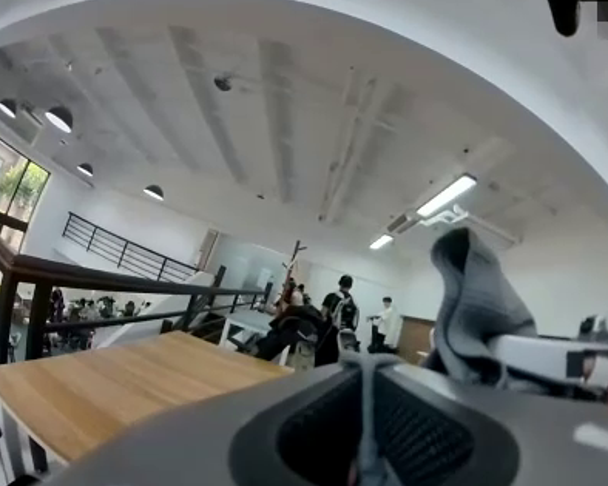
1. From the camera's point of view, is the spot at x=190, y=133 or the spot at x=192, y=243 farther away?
spot at x=192, y=243
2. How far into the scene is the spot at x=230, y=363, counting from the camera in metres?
1.27
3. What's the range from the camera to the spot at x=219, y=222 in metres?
6.50
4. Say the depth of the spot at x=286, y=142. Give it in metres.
4.10
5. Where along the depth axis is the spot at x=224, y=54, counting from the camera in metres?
2.61
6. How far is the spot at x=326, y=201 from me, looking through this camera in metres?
5.20
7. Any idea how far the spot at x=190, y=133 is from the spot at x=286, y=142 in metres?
2.42
